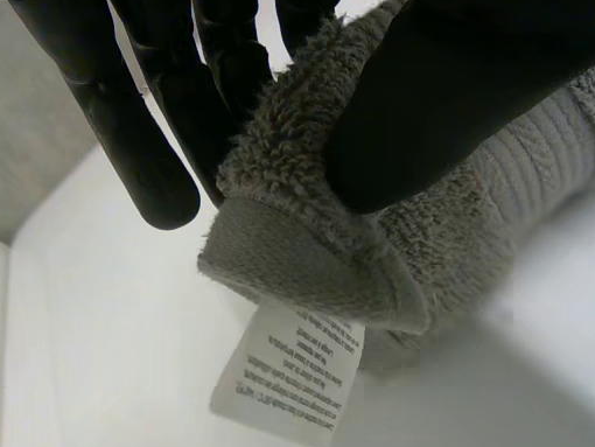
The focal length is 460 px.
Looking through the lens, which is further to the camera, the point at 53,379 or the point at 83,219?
the point at 83,219

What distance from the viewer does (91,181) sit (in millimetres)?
571

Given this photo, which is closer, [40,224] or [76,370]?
[76,370]

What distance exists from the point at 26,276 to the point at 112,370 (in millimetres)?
275

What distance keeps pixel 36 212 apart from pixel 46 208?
0.93 inches

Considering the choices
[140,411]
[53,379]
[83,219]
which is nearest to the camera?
[140,411]

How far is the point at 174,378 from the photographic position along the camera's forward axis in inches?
10.97

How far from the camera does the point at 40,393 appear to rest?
0.36 metres

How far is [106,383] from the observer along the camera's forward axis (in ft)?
1.03

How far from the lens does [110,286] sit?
0.39m

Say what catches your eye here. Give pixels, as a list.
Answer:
- white care label [292, 374]

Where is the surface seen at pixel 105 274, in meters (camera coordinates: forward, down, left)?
(0.405, 0.046, 0.171)

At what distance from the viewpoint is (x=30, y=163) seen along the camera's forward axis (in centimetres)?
61.5

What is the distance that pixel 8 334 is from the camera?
1.501 ft

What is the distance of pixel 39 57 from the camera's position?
1.859 feet

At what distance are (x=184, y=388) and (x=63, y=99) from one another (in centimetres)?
48.8

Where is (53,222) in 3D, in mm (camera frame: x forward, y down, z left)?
(569, -1, 308)

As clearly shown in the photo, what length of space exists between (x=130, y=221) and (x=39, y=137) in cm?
27.4
